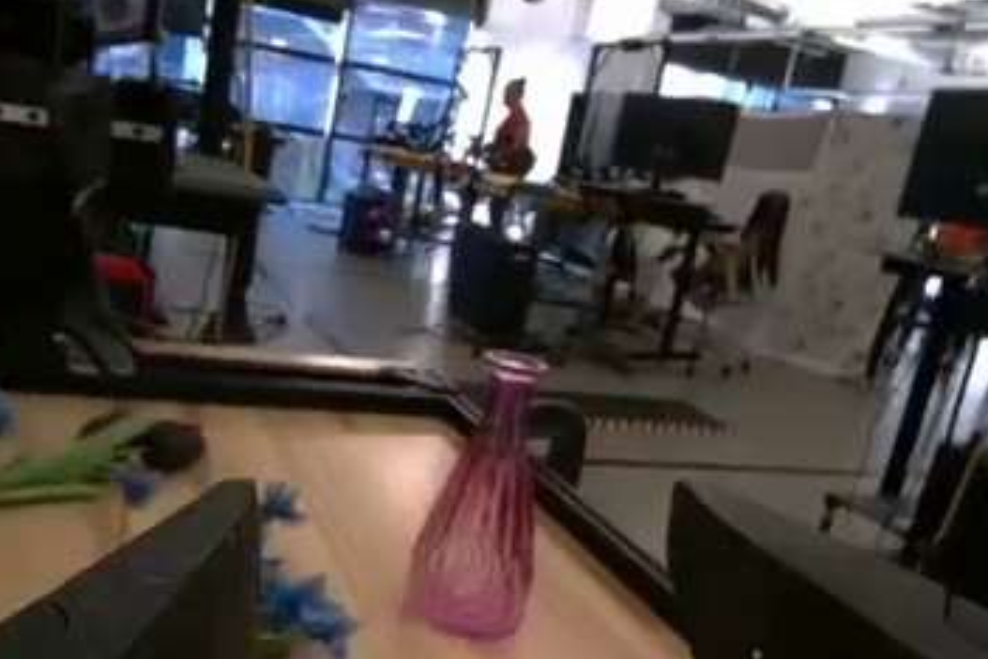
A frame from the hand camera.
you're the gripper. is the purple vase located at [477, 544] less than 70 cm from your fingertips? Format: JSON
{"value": true}

